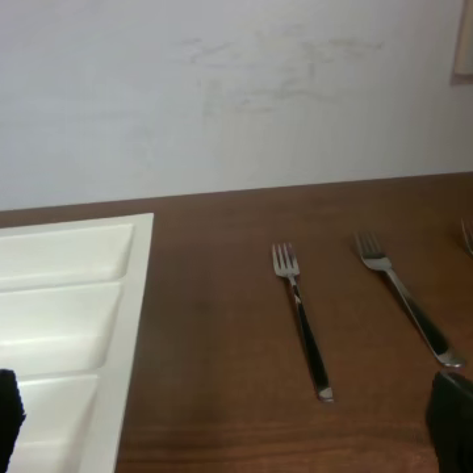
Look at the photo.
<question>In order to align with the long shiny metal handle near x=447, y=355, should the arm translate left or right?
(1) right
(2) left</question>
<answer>(1)</answer>
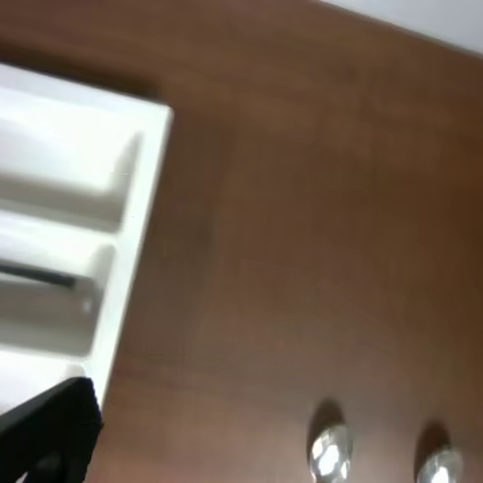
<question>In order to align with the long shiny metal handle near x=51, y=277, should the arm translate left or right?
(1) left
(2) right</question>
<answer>(1)</answer>
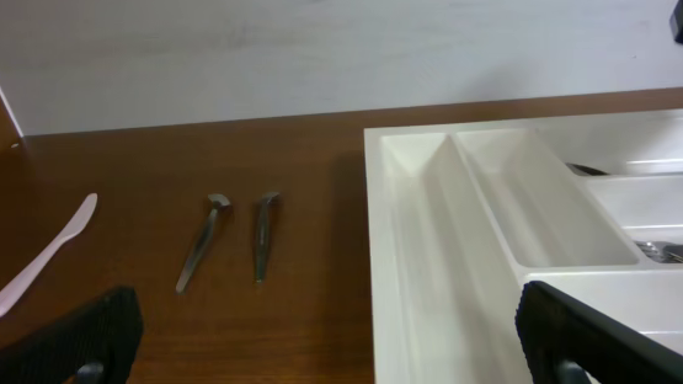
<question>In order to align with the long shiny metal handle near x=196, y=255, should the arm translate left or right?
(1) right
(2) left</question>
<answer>(2)</answer>
